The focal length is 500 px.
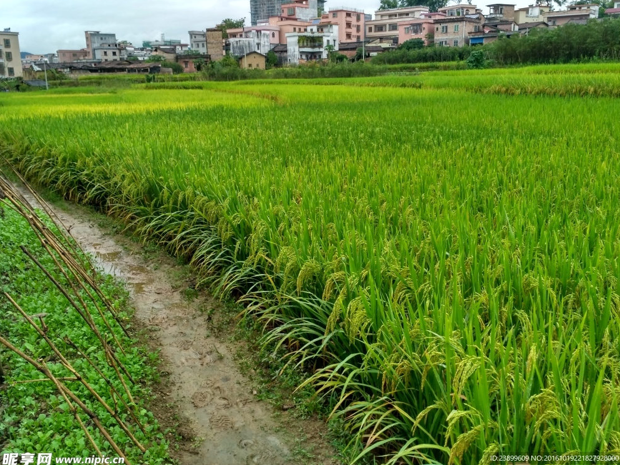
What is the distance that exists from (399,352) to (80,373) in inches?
71.1

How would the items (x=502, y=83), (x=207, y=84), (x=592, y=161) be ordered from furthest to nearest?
(x=207, y=84) → (x=502, y=83) → (x=592, y=161)

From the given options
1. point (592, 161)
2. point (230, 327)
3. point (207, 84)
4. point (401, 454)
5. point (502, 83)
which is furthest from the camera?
point (207, 84)

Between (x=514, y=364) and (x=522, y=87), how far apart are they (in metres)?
12.9

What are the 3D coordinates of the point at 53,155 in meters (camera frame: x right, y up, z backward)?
(-3.80, 1.14, -7.47)

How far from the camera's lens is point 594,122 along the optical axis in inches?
283

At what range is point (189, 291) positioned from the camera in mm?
4166

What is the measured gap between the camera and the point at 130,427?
246 centimetres

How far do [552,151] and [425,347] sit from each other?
408 cm

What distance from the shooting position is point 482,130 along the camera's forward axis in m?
7.09

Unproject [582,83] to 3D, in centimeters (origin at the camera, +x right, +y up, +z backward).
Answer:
(646, 354, -1189)

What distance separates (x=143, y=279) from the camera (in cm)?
450

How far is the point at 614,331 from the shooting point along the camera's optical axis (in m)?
1.97

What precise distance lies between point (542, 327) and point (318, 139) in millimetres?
5216

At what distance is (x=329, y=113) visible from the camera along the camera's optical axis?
988 centimetres

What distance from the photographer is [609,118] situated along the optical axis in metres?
7.45

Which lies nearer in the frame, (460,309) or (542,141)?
(460,309)

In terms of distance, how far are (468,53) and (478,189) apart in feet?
112

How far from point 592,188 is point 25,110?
13.4 meters

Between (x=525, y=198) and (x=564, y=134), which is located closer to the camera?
(x=525, y=198)

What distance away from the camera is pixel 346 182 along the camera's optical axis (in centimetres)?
445

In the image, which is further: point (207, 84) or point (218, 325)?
point (207, 84)

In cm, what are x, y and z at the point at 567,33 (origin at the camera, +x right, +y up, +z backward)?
(1185, 918, -2312)
